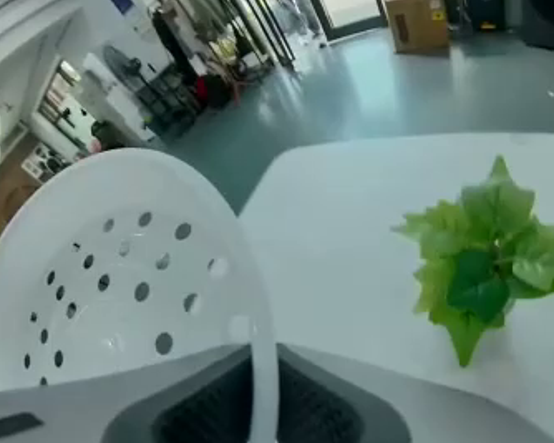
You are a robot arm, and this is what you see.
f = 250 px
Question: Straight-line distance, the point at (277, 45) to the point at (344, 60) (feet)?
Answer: 3.6 feet

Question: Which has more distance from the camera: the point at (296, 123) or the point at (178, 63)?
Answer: the point at (178, 63)

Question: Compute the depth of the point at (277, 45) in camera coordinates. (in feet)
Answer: 9.3 feet

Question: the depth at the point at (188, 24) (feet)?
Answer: 7.8 feet

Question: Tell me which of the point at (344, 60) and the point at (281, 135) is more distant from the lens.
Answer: the point at (344, 60)

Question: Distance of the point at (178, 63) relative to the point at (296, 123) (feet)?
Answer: 7.2 feet

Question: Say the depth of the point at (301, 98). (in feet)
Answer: 7.0 feet

